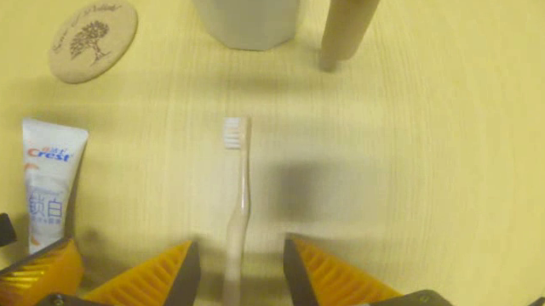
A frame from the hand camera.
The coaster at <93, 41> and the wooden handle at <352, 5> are 0.21 metres apart.
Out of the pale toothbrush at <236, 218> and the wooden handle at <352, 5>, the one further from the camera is the pale toothbrush.
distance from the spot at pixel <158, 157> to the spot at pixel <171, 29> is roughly 0.12 metres
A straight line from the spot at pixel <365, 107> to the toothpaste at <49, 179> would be 0.23 metres long.
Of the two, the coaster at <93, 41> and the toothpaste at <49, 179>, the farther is the coaster.
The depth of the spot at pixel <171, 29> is 0.18 metres.
